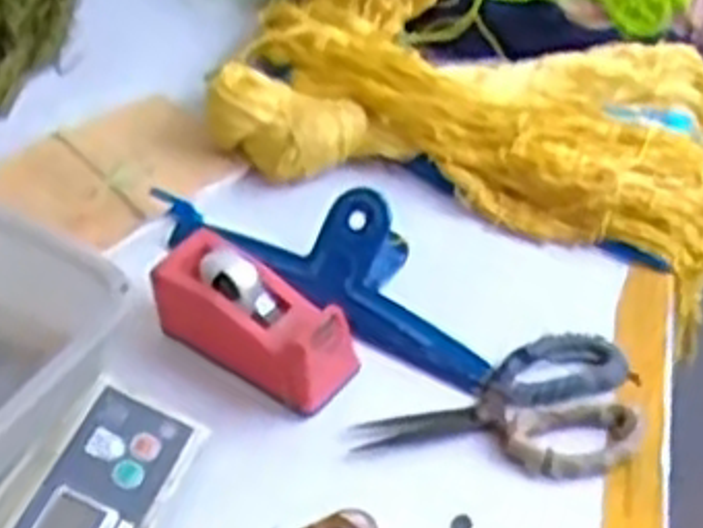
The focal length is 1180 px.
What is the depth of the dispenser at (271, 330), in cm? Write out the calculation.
Opposite edges: (156, 263), (350, 380)
Physical size ≈ 16.5 cm
Size in pixels = √((350 - 156)² + (380 - 263)²) = 227 px
Depth = focal length · physical size / size in pixels = 1180 · 16.5 / 227 = 85.8 cm
